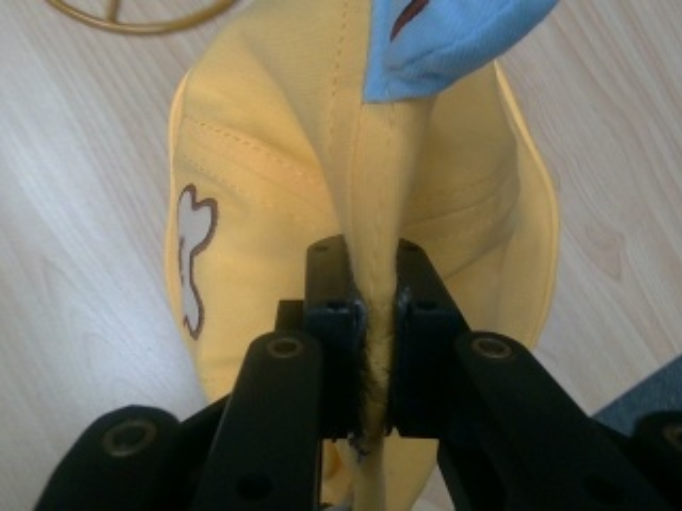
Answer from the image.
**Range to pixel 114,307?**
The camera is 25.1 centimeters from pixel 114,307.

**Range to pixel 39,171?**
The camera is 24.7 centimeters from pixel 39,171.

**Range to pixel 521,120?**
The camera is 28.9 centimeters from pixel 521,120.

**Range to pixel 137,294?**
The camera is 25.3 centimeters from pixel 137,294.

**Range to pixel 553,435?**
The camera is 5.6 centimeters from pixel 553,435.

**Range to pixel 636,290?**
The camera is 30.1 centimeters from pixel 636,290.

